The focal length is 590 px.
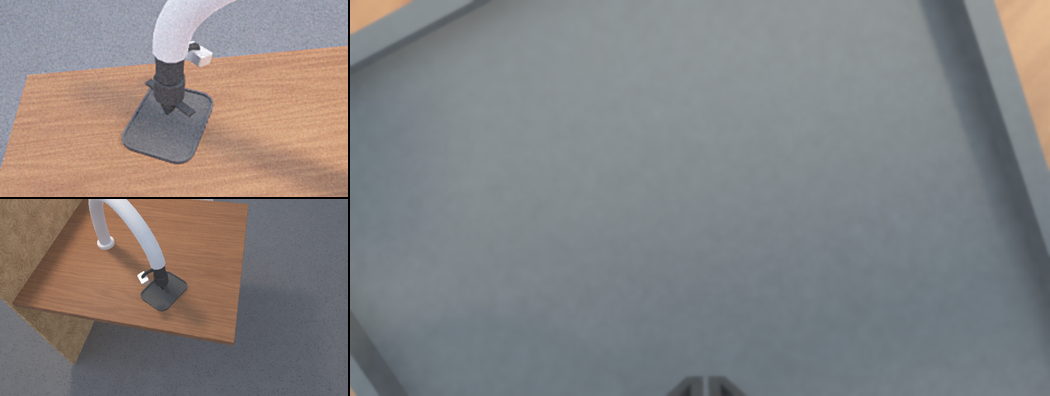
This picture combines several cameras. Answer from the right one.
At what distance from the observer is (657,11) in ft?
0.373

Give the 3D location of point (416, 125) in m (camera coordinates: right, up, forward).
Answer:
(-0.059, 0.015, 0.122)

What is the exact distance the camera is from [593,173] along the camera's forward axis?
12.3cm

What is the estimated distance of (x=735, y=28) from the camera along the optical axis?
11.4cm

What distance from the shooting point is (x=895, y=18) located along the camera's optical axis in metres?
0.112

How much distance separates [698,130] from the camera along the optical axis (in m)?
0.120

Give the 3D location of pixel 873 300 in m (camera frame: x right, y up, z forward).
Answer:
(0.038, -0.023, 0.129)

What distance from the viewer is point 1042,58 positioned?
116 millimetres

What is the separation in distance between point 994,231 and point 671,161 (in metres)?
0.070

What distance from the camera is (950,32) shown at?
11.3cm

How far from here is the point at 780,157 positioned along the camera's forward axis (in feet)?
0.396

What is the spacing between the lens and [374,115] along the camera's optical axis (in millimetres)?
122

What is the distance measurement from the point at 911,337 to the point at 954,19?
0.223 feet

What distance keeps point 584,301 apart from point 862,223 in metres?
0.063

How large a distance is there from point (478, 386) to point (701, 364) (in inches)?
2.10

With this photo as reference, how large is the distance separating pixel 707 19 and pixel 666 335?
0.227ft

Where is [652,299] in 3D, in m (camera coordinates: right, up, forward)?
(-0.011, -0.023, 0.131)

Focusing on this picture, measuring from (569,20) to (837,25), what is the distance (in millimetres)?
52
